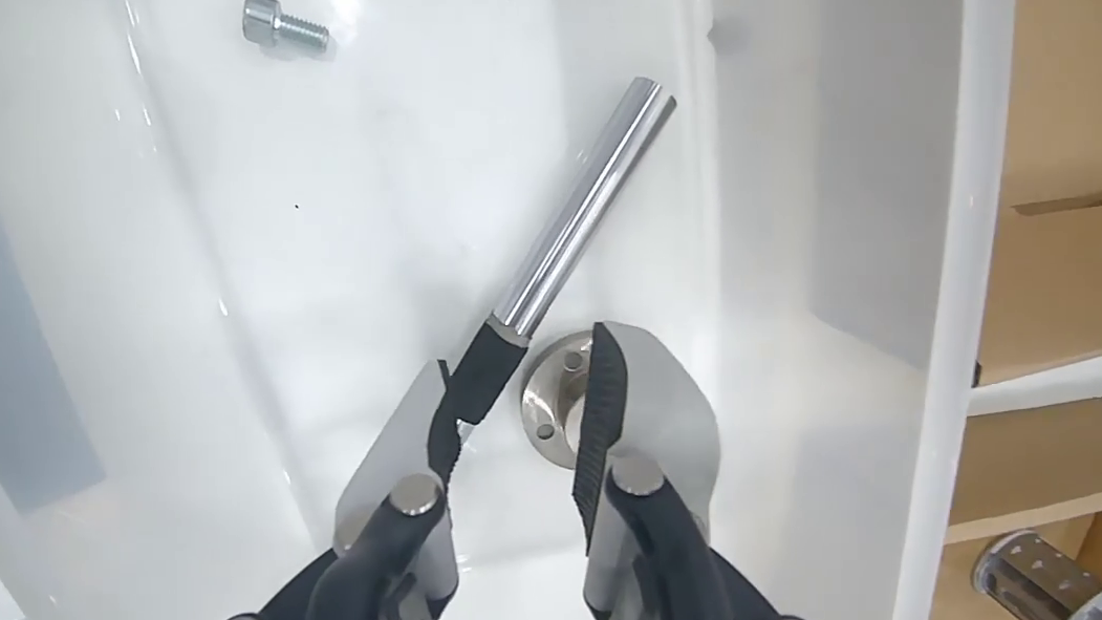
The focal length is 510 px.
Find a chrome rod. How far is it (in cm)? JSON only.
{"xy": [642, 112], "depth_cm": 16.2}
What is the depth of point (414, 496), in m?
0.087
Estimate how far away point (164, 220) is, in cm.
15.7
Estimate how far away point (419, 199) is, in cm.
16.8
